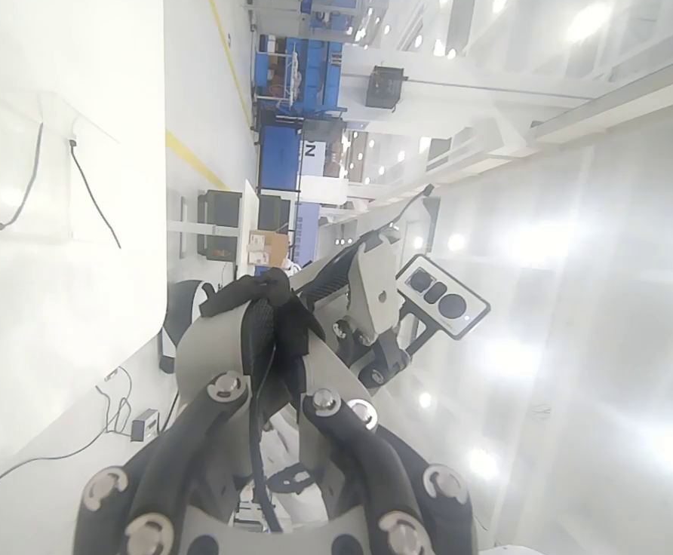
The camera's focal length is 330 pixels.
The camera is separated from the spot at (192, 139) by 2771 mm.
The z-distance from the camera to the spot at (91, 522) is 56 mm.
From where the picture was taken, the spot at (77, 136) is about 285 mm away.
The spot at (155, 47) sits 445 mm from the camera.
As far as I can tell, the spot at (35, 385) is 232 mm from the camera.
The depth of the spot at (173, 213) is 2367 mm.
Looking through the camera, the spot at (69, 26) is about 273 mm away.
